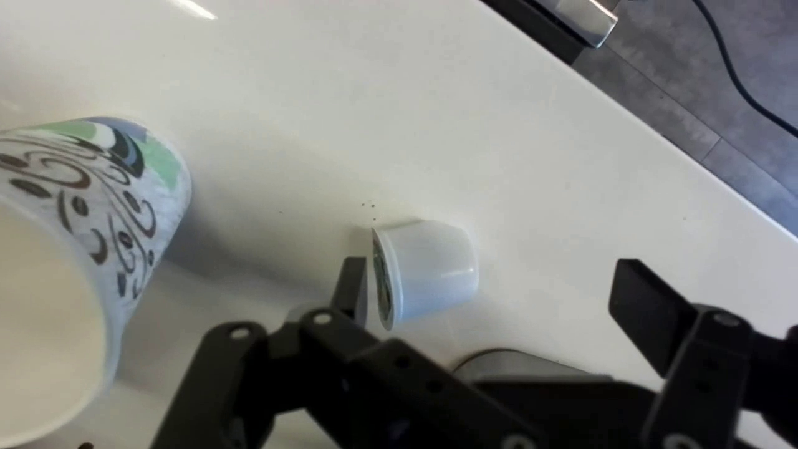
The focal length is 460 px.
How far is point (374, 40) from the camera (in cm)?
20.4
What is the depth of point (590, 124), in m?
0.23
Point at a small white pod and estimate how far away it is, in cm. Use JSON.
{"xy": [434, 270], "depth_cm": 21.3}
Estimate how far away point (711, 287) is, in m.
0.28
